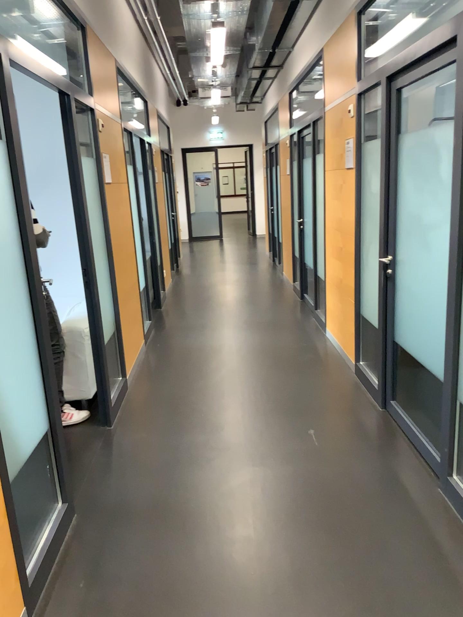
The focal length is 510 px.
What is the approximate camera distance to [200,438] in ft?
10.3

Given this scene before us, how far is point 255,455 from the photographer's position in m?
2.93

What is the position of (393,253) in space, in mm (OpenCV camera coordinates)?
(1007, -301, 3176)

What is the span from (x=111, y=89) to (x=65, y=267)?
1.44 meters

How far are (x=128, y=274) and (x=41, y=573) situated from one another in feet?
8.27

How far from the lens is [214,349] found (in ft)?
15.8

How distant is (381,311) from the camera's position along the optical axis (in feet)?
10.7

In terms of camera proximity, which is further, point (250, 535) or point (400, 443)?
point (400, 443)

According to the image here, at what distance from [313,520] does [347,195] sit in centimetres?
251

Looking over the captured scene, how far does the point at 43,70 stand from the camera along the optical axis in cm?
220

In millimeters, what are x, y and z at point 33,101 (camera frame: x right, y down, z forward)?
(-1503, -1532, 3918)

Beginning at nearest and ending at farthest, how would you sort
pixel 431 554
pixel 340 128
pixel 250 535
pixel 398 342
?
1. pixel 431 554
2. pixel 250 535
3. pixel 398 342
4. pixel 340 128

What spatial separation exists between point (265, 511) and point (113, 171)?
2.46 meters

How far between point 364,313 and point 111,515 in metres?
2.33

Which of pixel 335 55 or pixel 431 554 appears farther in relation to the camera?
pixel 335 55

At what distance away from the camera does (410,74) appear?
8.96ft

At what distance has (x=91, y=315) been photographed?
10.6 feet

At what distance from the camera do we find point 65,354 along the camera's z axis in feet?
11.3

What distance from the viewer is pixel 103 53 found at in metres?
3.61

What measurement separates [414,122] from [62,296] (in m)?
2.87

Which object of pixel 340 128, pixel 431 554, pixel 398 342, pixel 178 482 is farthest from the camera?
pixel 340 128

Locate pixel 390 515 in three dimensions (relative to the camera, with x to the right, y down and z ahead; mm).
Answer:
(735, 982, 2352)

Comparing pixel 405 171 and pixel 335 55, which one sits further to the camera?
pixel 335 55
